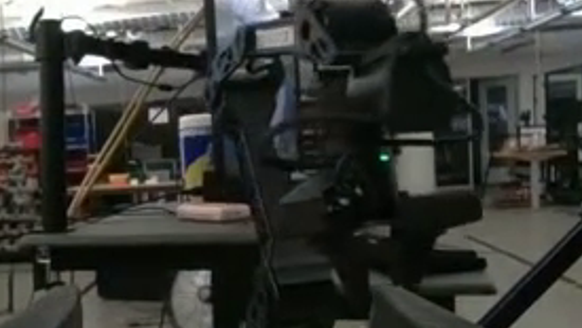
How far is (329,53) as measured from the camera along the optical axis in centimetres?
58.6

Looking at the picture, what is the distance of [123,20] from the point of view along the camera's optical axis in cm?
478.6

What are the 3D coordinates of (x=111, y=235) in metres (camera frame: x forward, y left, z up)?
(1.250, 0.339, -0.135)

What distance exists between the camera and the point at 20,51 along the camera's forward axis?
186.10 inches

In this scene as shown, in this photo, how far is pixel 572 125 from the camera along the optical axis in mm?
4845

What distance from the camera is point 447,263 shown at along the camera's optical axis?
1.251 m

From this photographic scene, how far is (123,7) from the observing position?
475.5cm

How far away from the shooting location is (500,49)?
4925 millimetres

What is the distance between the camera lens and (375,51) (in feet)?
1.833

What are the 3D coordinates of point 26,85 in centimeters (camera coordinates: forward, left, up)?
(473.4, 190.8, 57.1)

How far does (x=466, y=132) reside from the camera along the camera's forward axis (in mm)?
547
